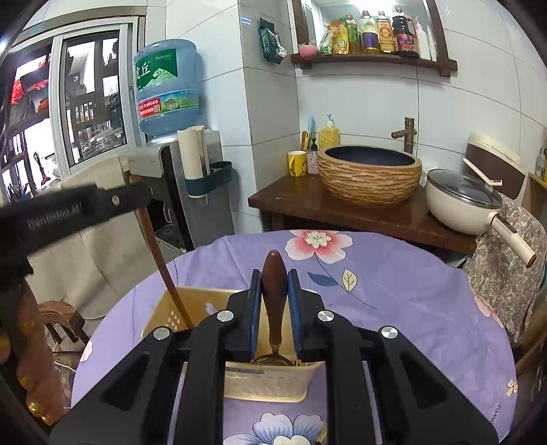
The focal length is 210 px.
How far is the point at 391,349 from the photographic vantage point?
2.03 inches

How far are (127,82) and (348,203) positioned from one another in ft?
3.562

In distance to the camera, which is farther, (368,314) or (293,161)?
(293,161)

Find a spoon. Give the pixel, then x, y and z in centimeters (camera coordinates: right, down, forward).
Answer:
[274, 298], at (0.1, 4.3, 11.2)

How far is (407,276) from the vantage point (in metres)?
0.343

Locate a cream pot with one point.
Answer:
(462, 202)

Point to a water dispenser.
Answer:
[161,164]

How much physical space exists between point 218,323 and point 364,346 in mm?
54

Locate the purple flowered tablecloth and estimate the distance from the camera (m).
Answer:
(393,291), 0.320 m

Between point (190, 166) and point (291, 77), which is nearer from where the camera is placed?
point (190, 166)

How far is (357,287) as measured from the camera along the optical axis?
0.346 m

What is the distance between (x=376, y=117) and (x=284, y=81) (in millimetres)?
443

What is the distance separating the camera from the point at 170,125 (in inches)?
25.40

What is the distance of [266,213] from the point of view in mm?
876

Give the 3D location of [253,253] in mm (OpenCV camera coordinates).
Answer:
(-42, 69, 452)

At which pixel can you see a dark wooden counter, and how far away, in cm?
(342, 209), 62.1 cm

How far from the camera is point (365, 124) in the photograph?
824mm

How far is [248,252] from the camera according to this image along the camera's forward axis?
45.7cm

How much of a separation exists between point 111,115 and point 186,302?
1.028m

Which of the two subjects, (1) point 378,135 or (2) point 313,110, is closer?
(1) point 378,135

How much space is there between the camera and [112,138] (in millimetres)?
712

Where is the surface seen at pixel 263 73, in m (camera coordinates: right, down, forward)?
(-0.039, -0.577, 0.676)

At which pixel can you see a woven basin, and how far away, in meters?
(369, 178), 0.531 meters
